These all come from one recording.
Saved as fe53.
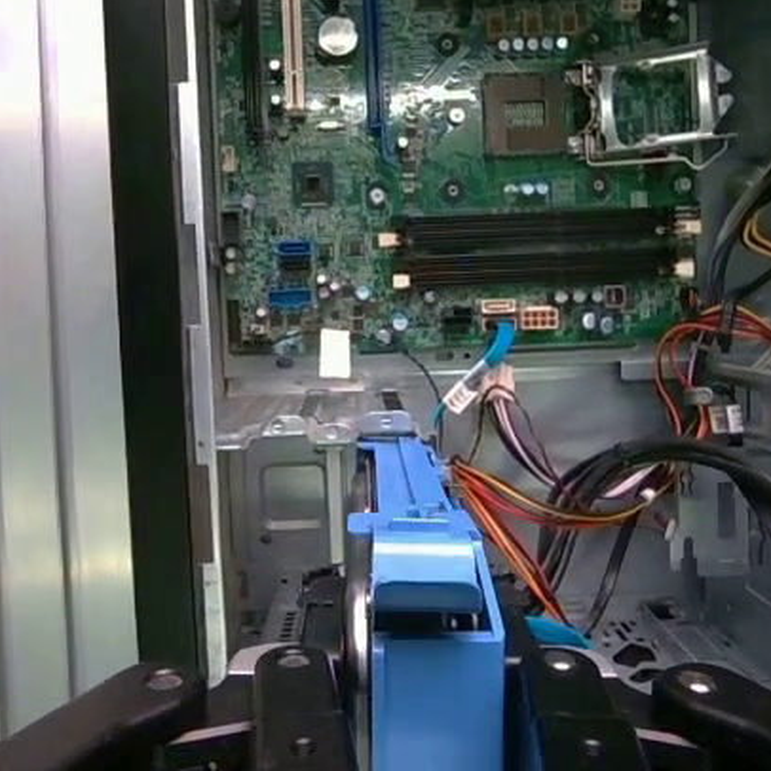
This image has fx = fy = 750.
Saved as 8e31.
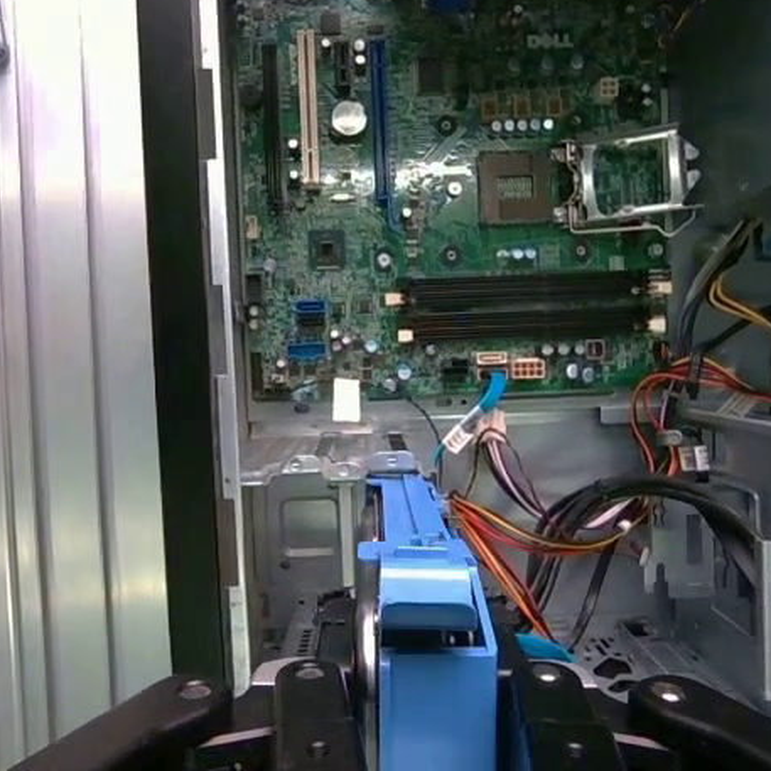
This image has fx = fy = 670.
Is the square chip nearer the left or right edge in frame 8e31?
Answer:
right
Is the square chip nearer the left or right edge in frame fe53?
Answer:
right
